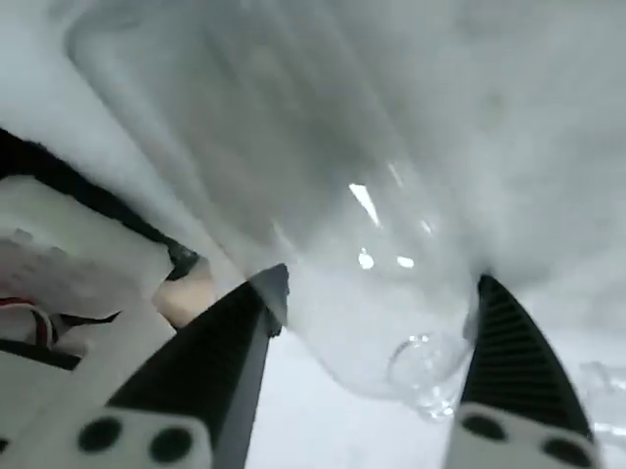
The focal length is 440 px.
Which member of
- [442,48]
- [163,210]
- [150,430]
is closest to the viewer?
[150,430]

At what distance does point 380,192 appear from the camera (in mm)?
122

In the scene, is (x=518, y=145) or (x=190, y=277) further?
(x=190, y=277)

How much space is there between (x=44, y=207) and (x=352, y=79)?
10.2 cm

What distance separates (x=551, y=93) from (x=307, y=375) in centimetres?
12.2

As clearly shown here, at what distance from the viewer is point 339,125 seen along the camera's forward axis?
0.11 meters

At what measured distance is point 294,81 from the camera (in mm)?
108

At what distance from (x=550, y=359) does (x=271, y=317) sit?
0.07 meters

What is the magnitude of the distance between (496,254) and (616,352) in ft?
0.16

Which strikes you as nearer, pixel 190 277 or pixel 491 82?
pixel 491 82

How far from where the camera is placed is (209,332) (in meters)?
0.10

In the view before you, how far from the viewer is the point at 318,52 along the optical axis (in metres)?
0.10

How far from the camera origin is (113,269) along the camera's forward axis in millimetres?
143

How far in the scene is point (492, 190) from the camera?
11.3cm

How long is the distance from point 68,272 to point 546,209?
142 millimetres

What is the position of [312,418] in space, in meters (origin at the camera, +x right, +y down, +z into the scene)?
(0.002, 0.077, 0.179)

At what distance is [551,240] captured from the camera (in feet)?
0.38

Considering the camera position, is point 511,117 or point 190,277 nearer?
point 511,117

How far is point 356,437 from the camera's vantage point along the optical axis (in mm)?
179

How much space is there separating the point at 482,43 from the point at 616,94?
3.1 cm

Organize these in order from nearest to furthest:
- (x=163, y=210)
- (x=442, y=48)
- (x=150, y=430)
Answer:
(x=150, y=430)
(x=442, y=48)
(x=163, y=210)

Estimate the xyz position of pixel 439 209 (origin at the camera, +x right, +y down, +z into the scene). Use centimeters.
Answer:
(3.6, -0.5, 12.0)

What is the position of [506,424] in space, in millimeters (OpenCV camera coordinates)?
(34, 34, 76)
